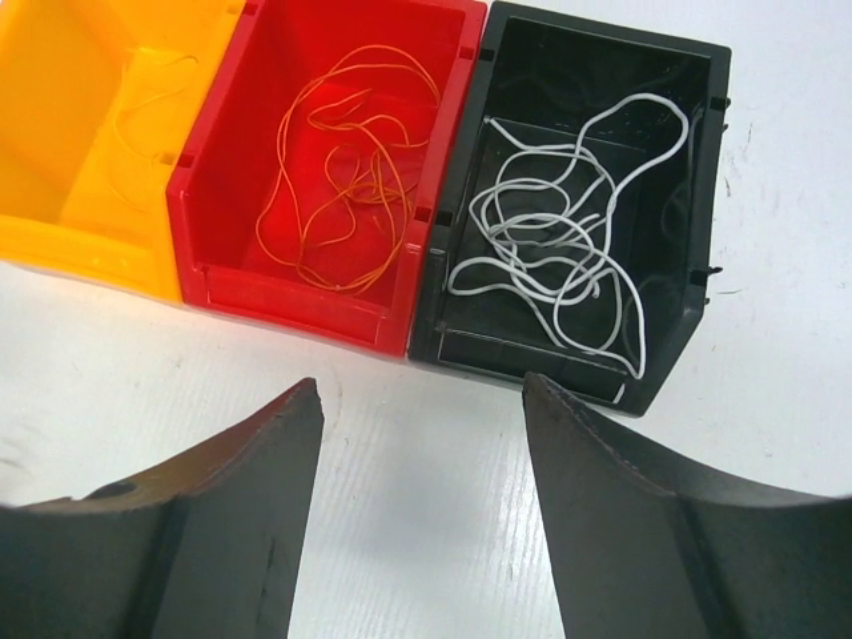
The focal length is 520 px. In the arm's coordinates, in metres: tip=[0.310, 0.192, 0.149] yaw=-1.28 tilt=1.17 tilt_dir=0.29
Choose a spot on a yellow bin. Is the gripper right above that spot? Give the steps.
Yellow bin: at (104, 79)
Spot straight below the gripper: (431, 431)
Gap right in the picture: about -0.202 m
Gap up in the picture: about 0.215 m
Picture right, in the arm's axes = (cos(yaw), sin(yaw)) = (cos(-1.28), sin(-1.28)) = (0.287, -0.958)
Picture up, in the arm's axes = (-sin(yaw), cos(yaw)) = (0.958, 0.287)
Move = gap right * picture right + gap up * picture up = -0.202 * (0.287, -0.958) + 0.215 * (0.958, 0.287) = (0.148, 0.255) m
New position = tip + move = (0.310, 0.192) + (0.148, 0.255) = (0.458, 0.447) m
Length of the move = sqrt(0.148^2 + 0.255^2) = 0.295 m
Lined up (within 0.02 m)? 0.295 >= 0.02, so no
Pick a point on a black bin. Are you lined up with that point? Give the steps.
Black bin: at (551, 69)
Spot straight below the gripper: (431, 431)
Gap right in the picture: about 0.068 m
Gap up in the picture: about 0.185 m
Picture right, in the arm's axes = (cos(yaw), sin(yaw)) = (cos(-1.28), sin(-1.28)) = (0.287, -0.958)
Picture up, in the arm's axes = (-sin(yaw), cos(yaw)) = (0.958, 0.287)
Move = gap right * picture right + gap up * picture up = 0.068 * (0.287, -0.958) + 0.185 * (0.958, 0.287) = (0.197, -0.012) m
New position = tip + move = (0.310, 0.192) + (0.197, -0.012) = (0.507, 0.180) m
Length of the move = sqrt(0.197^2 + (-0.012)^2) = 0.197 m
Lined up (within 0.02 m)? 0.197 >= 0.02, so no
